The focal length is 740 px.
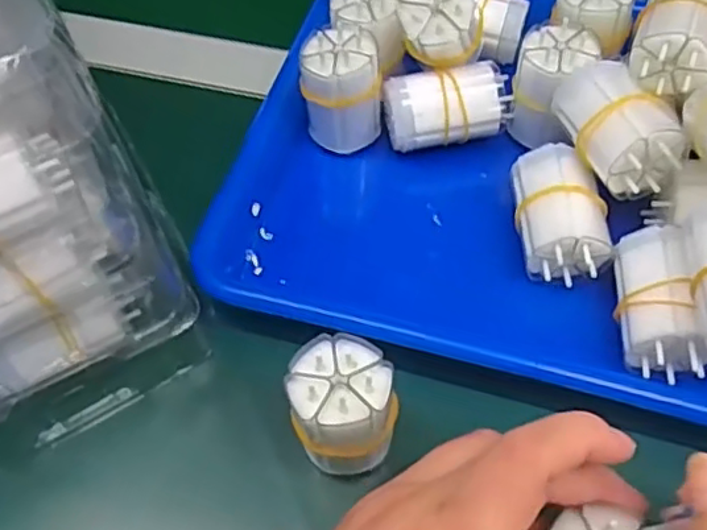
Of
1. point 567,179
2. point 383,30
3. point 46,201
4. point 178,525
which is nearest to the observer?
point 46,201

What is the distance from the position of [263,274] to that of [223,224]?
3.1 centimetres

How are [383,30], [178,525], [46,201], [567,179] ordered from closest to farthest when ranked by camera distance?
[46,201], [178,525], [567,179], [383,30]

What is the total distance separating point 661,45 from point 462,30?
0.092m

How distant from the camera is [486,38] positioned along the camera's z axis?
0.416 metres

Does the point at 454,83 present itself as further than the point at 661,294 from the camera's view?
Yes

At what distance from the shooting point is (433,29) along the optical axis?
360 mm

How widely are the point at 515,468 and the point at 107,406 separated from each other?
20.1cm

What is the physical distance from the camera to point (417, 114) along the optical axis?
376 mm

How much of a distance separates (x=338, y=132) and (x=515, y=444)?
21.9cm

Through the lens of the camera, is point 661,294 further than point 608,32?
No

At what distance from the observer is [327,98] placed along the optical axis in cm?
36.8

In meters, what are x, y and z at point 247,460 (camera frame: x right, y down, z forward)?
(-0.047, 0.086, 0.324)

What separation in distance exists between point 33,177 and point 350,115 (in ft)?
0.553

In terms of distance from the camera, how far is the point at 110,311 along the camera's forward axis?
0.336 metres

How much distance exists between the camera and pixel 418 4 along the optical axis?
36.4 centimetres

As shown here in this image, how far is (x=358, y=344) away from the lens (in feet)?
0.936

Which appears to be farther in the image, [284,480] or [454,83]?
[454,83]

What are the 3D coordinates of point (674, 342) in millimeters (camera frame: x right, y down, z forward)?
(131, 32, 303)

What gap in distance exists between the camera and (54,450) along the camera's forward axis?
32.9 cm

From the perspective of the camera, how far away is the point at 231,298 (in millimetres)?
351

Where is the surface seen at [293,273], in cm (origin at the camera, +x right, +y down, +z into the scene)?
(-3.0, 0.4, 37.0)

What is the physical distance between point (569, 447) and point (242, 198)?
213 mm
